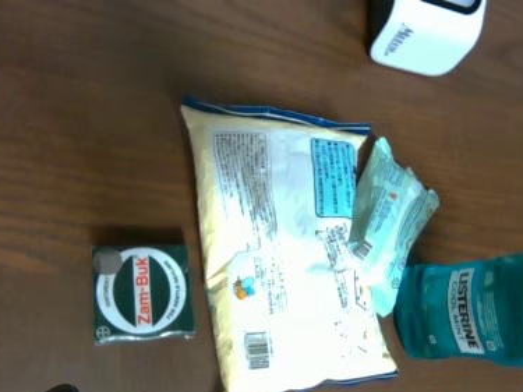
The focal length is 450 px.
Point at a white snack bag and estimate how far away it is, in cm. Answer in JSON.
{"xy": [294, 320], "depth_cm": 30.5}
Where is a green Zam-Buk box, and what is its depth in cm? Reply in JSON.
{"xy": [142, 272], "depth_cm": 29.3}
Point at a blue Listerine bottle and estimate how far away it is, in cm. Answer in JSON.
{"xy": [490, 308], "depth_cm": 28.9}
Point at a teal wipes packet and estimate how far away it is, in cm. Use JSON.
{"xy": [396, 204], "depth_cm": 36.0}
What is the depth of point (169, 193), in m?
0.333
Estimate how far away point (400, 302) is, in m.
0.370
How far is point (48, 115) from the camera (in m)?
0.312
